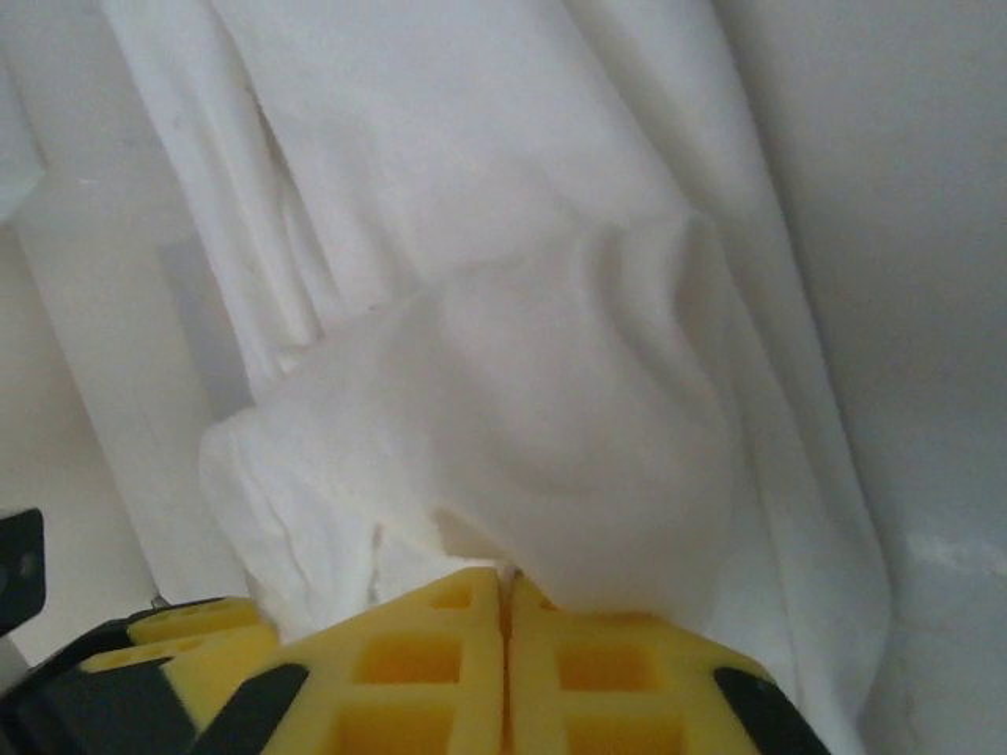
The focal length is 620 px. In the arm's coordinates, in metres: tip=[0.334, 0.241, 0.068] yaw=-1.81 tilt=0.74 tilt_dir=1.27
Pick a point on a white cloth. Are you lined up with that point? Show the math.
White cloth: pixel (491, 224)
Spot straight below the gripper: (674, 465)
Offset right in the image ≈ -0.043 m
Offset up in the image ≈ 0.045 m
Image right, in the arm's axes = (cos(yaw), sin(yaw)) = (cos(-1.81), sin(-1.81)) = (-0.237, -0.972)
Image up, in the arm's axes = (-sin(yaw), cos(yaw)) = (0.972, -0.237)
Move = offset right × image right + offset up × image up = -0.043 × (-0.237, -0.972) + 0.045 × (0.972, -0.237) = (0.054, 0.031) m
Goal = tip + move = (0.334, 0.241) + (0.054, 0.031) = (0.388, 0.272) m
Distance to move = √(0.054² + 0.031²) = 0.062 m
Lined up (within 0.02 m)? 0.062 ≥ 0.02, so no
